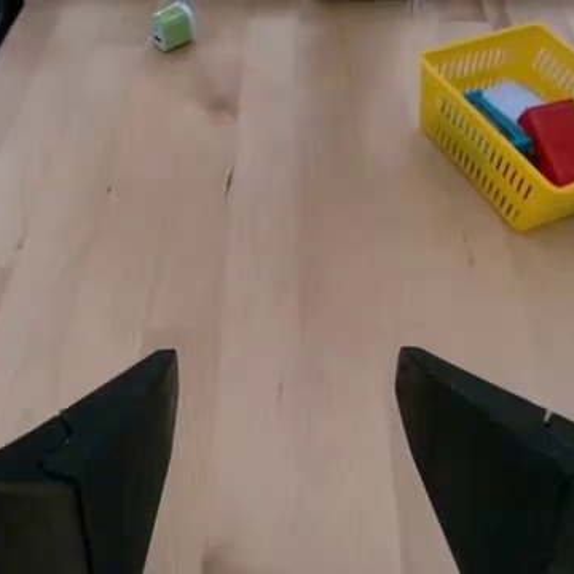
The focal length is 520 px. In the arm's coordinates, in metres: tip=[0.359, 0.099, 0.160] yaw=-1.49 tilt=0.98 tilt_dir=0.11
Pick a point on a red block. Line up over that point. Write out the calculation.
Red block: pixel (563, 142)
Going straight down, the gripper lands at: (278, 531)
Gap right in the picture ≈ 0.201 m
Gap up in the picture ≈ 0.236 m
Picture right, in the arm's axes = (cos(yaw), sin(yaw)) = (cos(-1.49), sin(-1.49)) = (0.081, -0.997)
Picture up, in the arm's axes = (-sin(yaw), cos(yaw)) = (0.997, 0.081)
Move = gap right × picture right + gap up × picture up = 0.201 × (0.081, -0.997) + 0.236 × (0.997, 0.081) = (0.252, -0.181) m
New position = tip + move = (0.359, 0.099) + (0.252, -0.181) = (0.611, -0.082) m
Length of the move = √(0.252² + (-0.181)²) = 0.310 m
Lined up before the move (within 0.02 m)? 0.310 ≥ 0.02, so no
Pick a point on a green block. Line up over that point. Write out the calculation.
Green block: pixel (171, 26)
Going straight down, the gripper lands at: (278, 531)
Gap right in the picture ≈ -0.084 m
Gap up in the picture ≈ 0.409 m
Picture right, in the arm's axes = (cos(yaw), sin(yaw)) = (cos(-1.49), sin(-1.49)) = (0.081, -0.997)
Picture up, in the arm's axes = (-sin(yaw), cos(yaw)) = (0.997, 0.081)
Move = gap right × picture right + gap up × picture up = -0.084 × (0.081, -0.997) + 0.409 × (0.997, 0.081) = (0.401, 0.117) m
New position = tip + move = (0.359, 0.099) + (0.401, 0.117) = (0.760, 0.216) m
Length of the move = √(0.401² + 0.117²) = 0.418 m
Lined up before the move (within 0.02 m)? 0.418 ≥ 0.02, so no
